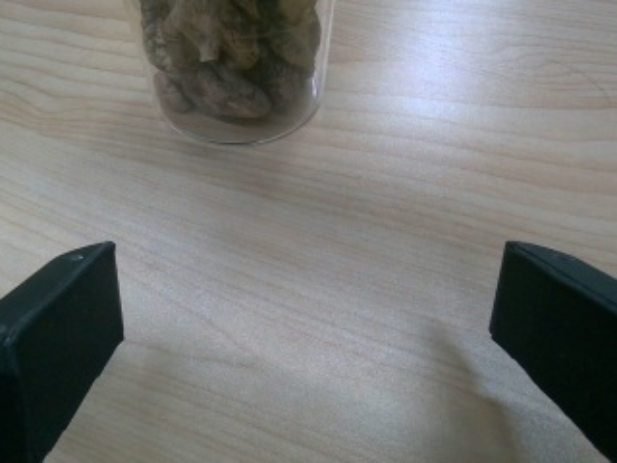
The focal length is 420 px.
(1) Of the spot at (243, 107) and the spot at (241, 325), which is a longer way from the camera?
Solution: The spot at (243, 107).
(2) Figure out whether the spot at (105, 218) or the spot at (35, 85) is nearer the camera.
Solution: The spot at (105, 218).
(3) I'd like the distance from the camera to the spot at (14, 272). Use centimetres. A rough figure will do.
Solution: 11 cm.
